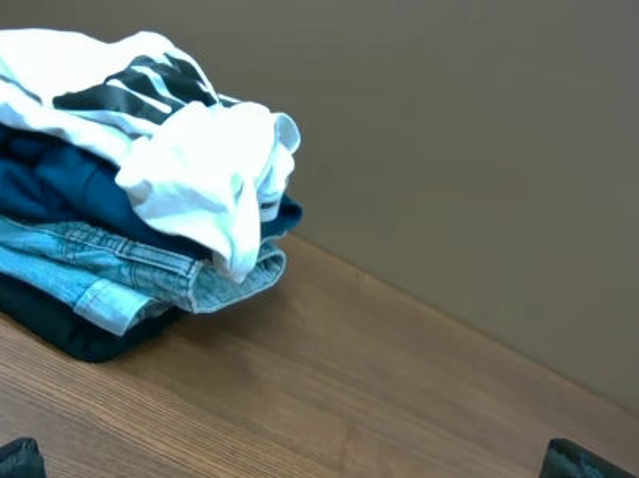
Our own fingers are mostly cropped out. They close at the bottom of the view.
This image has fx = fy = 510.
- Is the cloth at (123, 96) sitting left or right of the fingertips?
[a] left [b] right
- a
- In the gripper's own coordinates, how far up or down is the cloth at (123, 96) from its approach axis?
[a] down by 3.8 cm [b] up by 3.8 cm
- b
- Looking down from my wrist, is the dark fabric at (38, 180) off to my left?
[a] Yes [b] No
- a
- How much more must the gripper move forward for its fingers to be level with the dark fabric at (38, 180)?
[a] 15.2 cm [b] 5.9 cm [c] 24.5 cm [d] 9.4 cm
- c
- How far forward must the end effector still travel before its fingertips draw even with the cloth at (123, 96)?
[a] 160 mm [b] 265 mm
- b
